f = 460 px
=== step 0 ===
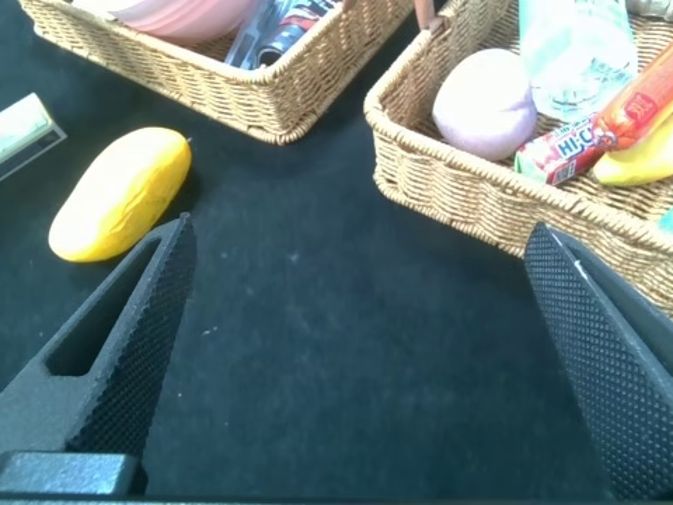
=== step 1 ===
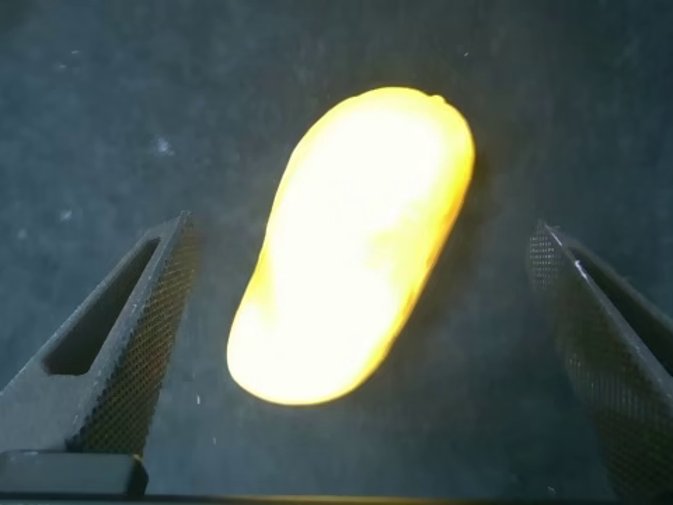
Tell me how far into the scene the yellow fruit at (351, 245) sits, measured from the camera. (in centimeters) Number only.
13.4
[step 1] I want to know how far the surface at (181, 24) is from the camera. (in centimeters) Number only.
16.2
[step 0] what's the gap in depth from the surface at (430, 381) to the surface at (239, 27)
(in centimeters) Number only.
14.6
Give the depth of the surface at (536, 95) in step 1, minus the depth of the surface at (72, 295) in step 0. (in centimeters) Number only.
-16.3
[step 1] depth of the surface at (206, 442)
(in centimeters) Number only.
20.4
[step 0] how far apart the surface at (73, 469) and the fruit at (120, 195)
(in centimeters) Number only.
28.0
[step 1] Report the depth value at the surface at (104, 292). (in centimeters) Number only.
9.5
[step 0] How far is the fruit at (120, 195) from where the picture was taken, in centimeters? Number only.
30.7
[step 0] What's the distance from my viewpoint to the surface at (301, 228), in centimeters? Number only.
31.5
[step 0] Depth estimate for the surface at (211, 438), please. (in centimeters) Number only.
25.5
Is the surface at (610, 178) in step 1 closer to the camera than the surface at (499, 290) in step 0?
Yes
